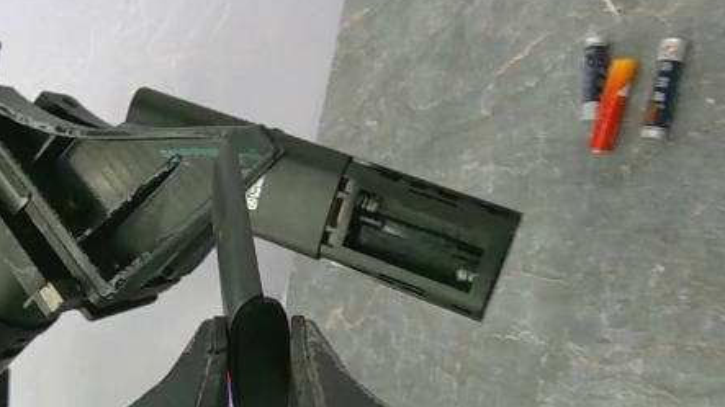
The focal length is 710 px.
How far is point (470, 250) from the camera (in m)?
0.232
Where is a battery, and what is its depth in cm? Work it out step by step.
Location: (673, 46)
Edge pixels: (654, 137), (675, 38)
Size in the image = sqrt((675 - 654)**2 + (137 - 38)**2) = 101 px
Physical size ~ 4.2 cm
Distance from the camera = focal length * physical size / size in the image = 710 * 4.2 / 101 = 29.5 cm
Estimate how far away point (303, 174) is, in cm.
24.8
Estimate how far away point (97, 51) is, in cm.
69.8
